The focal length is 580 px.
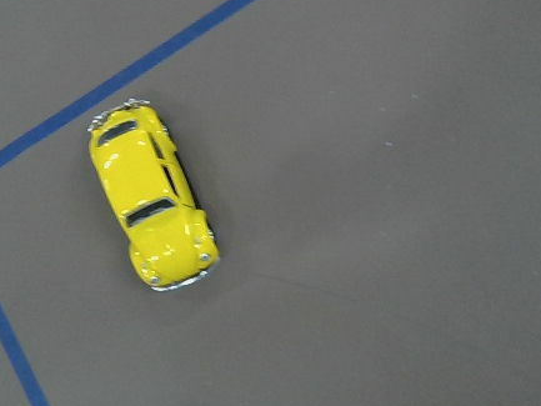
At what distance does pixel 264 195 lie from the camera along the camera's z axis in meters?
0.335

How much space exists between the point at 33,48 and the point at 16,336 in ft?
0.606

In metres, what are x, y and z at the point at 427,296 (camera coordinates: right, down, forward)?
(0.085, 0.051, 0.316)

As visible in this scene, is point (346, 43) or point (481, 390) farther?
point (346, 43)

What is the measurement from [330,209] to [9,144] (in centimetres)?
20.9

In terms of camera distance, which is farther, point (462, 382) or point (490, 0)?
point (490, 0)

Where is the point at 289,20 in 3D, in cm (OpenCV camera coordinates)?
(1.1, -11.0, 34.6)

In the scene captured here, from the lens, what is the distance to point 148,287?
33.7 centimetres

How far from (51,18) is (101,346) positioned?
0.213m

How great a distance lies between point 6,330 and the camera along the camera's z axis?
1.135 feet

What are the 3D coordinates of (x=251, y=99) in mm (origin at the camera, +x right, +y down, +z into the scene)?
(-11, -62, 343)

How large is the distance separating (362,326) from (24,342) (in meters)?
0.202

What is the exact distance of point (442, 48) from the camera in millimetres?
332

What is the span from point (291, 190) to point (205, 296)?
79 millimetres

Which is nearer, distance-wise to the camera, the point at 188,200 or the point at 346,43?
the point at 188,200

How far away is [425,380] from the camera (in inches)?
12.24

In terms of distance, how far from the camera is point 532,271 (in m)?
0.311

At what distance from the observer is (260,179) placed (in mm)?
336

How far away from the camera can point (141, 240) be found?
0.306 m

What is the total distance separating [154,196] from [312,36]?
13.4 centimetres

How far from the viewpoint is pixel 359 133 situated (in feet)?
1.089
